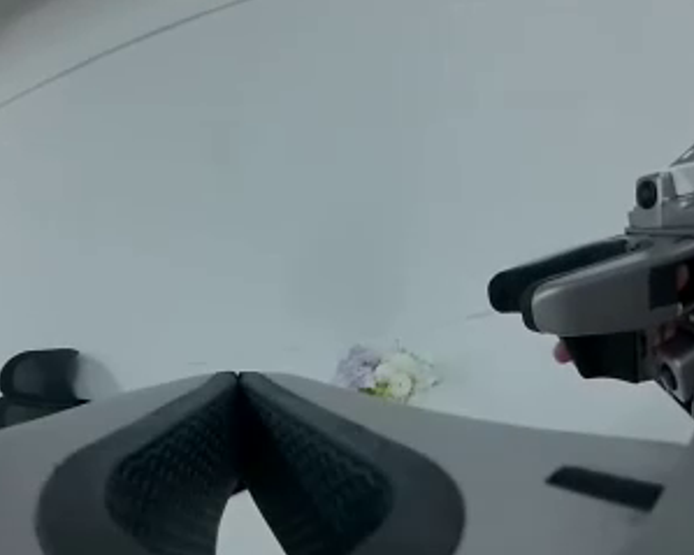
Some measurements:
lens-to-point at [5, 372] distance: 30.7 inches
the point at [126, 89] camera range: 33.5 inches
the point at [379, 279] distance from lens: 35.6 inches
camera range to the point at [103, 391]: 35.3 inches
the point at [210, 15] camera distance: 33.4 inches
Euclidean distance the point at [379, 279] to the point at [103, 391]: 34.4 inches
the point at [288, 73] distance from lens: 34.2 inches
distance between the point at [5, 372] and the point at [210, 15]: 53.7 inches
